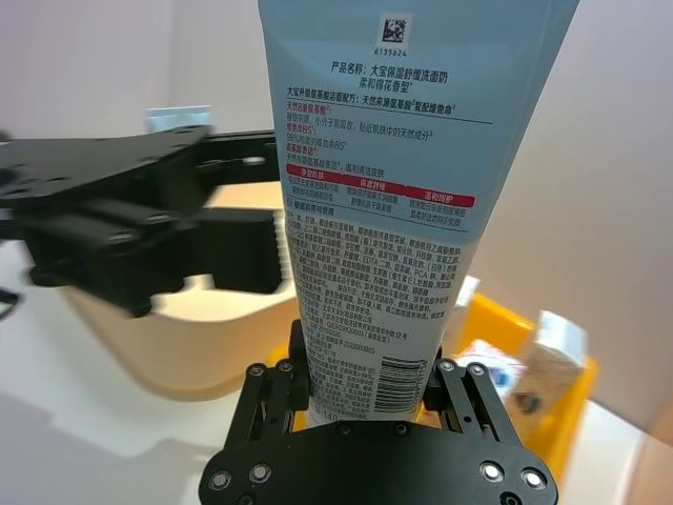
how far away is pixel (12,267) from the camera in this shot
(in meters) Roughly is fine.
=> 0.40 m or so.
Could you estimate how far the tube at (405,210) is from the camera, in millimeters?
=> Estimated at 108 mm.
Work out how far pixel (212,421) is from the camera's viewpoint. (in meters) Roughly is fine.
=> It's roughly 0.30 m from the lens.
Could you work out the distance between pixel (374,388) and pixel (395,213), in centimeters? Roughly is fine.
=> Around 7 cm, point to point.
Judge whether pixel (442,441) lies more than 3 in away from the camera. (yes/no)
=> Yes
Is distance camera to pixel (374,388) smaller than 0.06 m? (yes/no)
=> No
